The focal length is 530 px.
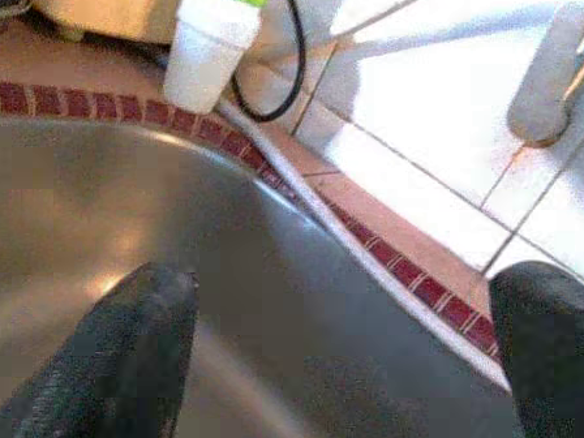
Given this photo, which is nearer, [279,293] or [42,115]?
[42,115]

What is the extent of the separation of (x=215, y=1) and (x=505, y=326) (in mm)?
299

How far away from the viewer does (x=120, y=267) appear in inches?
14.87

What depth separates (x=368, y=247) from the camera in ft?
1.066

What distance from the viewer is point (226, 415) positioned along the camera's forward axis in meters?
0.353

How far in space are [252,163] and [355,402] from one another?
171 mm

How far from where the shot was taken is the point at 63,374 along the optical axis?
63 mm

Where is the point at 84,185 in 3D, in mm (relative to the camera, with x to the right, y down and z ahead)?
(-132, -21, 338)

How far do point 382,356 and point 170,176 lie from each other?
0.598ft

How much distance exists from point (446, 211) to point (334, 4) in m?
0.179

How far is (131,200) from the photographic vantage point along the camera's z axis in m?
0.359

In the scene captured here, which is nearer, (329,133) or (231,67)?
(231,67)

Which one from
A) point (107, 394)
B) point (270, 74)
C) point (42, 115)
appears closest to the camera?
point (107, 394)

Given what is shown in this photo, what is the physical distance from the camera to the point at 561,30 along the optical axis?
0.875ft

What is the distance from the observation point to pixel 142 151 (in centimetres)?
34.9

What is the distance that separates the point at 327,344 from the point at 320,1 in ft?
0.855

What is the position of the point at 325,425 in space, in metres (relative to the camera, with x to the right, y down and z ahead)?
(0.022, 0.135, 0.335)

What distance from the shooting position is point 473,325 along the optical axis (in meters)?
0.296

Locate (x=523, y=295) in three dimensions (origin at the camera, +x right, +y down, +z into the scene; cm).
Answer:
(4.0, 1.3, 9.0)

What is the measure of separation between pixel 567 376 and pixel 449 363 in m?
0.222

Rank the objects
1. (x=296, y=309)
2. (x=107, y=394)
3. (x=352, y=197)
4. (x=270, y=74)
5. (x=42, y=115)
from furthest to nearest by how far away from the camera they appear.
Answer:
(x=270, y=74), (x=352, y=197), (x=296, y=309), (x=42, y=115), (x=107, y=394)

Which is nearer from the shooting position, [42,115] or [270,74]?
[42,115]

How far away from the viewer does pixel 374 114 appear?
39.9cm
